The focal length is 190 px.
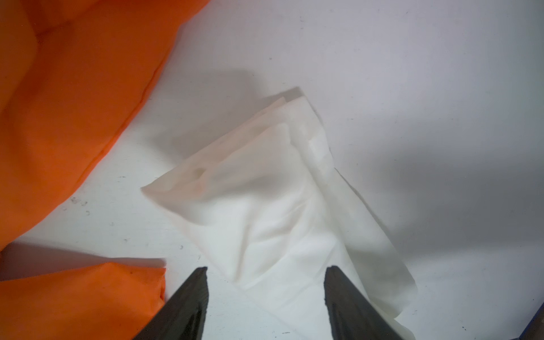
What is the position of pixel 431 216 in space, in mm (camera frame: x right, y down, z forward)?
(207, 59, 242)

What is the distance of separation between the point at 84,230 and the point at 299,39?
235mm

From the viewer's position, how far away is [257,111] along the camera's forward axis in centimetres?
16.6

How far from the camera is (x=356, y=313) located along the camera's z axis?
0.06 meters

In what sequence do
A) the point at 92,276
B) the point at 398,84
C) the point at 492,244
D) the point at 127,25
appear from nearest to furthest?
the point at 127,25 < the point at 92,276 < the point at 398,84 < the point at 492,244

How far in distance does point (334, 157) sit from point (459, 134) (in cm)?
15.8

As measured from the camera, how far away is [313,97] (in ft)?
0.57

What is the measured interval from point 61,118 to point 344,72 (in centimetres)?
22.3

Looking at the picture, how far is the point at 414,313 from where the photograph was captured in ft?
0.94

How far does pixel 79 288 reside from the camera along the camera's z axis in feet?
0.50

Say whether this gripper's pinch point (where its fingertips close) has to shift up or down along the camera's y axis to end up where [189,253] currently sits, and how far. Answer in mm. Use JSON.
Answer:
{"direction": "down", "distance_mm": 28}

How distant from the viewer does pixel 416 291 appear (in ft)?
0.90

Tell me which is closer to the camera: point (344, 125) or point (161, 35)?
point (161, 35)

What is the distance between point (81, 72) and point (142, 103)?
0.04 m

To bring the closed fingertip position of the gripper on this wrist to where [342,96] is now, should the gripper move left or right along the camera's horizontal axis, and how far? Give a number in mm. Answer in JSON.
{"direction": "right", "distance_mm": 69}

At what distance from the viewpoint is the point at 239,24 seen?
0.15 m

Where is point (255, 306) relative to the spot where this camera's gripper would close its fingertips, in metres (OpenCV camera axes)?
(-0.016, 0.099, 0.123)

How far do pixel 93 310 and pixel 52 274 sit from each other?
4.2 cm

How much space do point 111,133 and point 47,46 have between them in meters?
0.06

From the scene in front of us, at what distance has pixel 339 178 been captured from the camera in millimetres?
198

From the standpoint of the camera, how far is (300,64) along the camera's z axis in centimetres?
16.4

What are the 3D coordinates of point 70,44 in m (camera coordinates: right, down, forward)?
(-0.134, -0.078, 0.128)

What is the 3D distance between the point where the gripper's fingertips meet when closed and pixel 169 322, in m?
0.05

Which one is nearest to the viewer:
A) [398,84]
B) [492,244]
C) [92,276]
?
[92,276]

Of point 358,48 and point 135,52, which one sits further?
point 358,48

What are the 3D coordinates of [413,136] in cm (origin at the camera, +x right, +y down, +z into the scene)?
(15.6, -3.2, 20.6)
